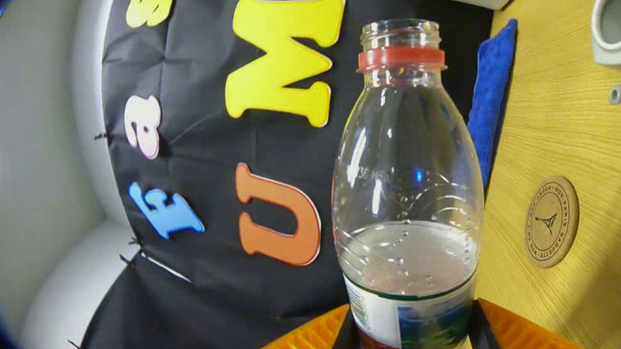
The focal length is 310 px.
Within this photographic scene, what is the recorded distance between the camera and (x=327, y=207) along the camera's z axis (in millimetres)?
745

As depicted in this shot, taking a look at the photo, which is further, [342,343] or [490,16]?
[490,16]

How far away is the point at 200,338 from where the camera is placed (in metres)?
0.845

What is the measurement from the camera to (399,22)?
8.1 centimetres

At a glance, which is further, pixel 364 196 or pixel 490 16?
pixel 490 16

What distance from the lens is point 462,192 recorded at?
0.083 meters

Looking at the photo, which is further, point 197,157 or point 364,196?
point 197,157

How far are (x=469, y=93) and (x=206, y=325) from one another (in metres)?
1.102

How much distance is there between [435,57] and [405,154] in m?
0.037

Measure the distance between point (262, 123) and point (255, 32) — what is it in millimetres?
256

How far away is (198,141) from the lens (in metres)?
0.853

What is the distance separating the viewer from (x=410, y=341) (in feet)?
0.303

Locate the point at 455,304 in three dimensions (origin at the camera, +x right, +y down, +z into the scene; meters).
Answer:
(0.047, 0.053, 0.088)

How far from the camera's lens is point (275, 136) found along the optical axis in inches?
29.37

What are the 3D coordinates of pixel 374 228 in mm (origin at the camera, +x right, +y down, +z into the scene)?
(19, 19, 89)

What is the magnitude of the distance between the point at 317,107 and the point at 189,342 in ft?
3.097

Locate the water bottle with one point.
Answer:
[406,212]

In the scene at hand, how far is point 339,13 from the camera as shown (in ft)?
1.892
